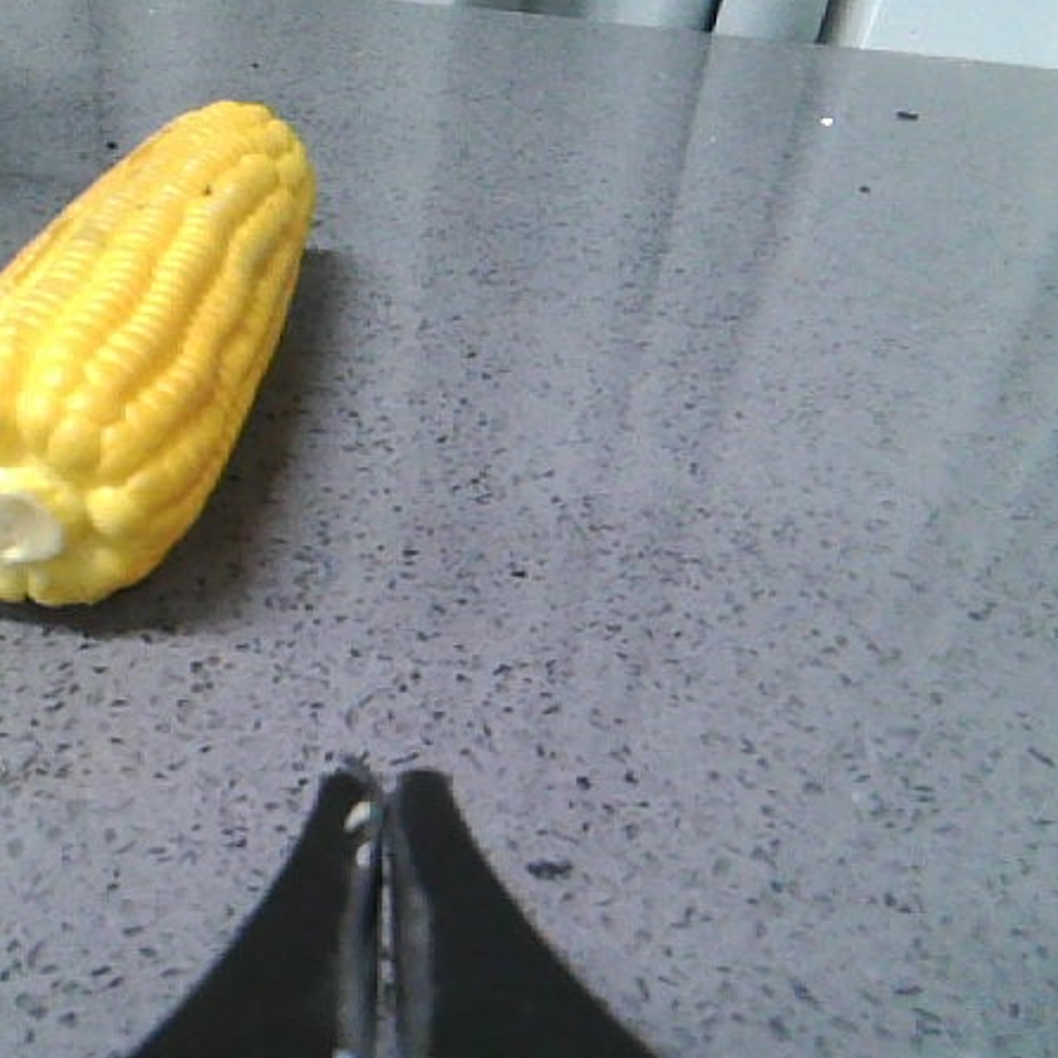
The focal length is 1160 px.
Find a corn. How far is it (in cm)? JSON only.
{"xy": [105, 349], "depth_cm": 18.0}
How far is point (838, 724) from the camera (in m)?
0.193
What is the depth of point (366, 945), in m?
0.084
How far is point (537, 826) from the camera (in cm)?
17.0
